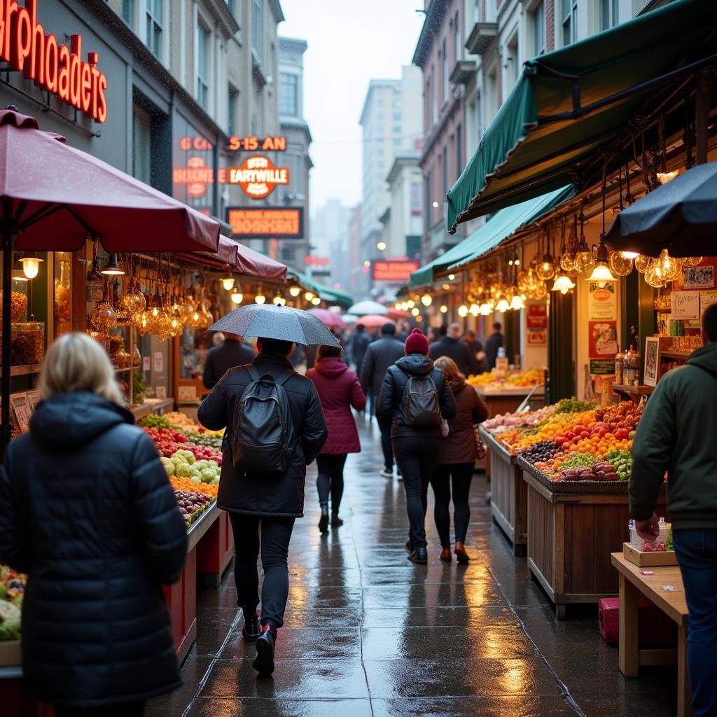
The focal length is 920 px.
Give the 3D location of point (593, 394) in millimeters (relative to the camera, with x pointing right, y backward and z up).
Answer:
(2964, -11594, -455)

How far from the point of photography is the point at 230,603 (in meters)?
7.30

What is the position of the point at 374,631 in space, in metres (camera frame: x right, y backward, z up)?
(0.11, -6.57, -1.95)

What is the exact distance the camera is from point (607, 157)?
716 cm

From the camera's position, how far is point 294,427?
5805mm

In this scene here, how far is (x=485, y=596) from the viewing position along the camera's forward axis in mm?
7469

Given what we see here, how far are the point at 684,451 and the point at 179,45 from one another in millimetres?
15548

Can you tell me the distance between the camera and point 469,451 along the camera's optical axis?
339 inches

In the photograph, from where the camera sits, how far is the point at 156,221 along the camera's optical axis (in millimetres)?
5691

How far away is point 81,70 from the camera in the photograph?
10.2 meters

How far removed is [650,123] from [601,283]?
9.29ft

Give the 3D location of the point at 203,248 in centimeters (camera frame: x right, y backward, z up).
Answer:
(-100, -593, 71)

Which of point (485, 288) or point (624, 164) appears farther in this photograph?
point (485, 288)

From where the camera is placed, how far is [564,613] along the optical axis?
683 cm

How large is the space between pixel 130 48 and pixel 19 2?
14.4 feet

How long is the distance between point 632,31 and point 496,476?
21.2 feet

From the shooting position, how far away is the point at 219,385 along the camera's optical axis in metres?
5.95

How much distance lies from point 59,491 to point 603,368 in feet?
30.7

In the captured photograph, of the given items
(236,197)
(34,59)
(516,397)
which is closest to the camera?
(34,59)

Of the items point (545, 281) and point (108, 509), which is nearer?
point (108, 509)

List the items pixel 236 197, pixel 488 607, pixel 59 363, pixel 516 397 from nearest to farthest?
1. pixel 59 363
2. pixel 488 607
3. pixel 516 397
4. pixel 236 197

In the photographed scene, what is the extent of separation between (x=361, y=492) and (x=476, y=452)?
4252 millimetres

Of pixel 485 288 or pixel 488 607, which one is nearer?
pixel 488 607
